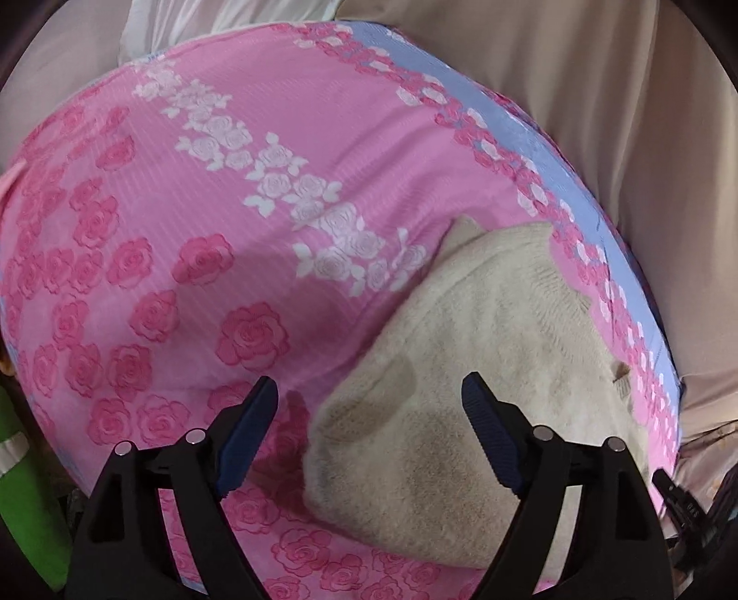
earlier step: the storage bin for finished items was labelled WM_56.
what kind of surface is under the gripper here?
it's a pink fabric surface printed with roses, with a blue strip along one side.

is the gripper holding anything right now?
no, nothing between the fingers

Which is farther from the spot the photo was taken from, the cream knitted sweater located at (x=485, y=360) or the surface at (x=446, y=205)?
surface at (x=446, y=205)

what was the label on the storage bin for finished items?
WM_56

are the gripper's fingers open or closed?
the gripper is open, with its two fingers spread apart.

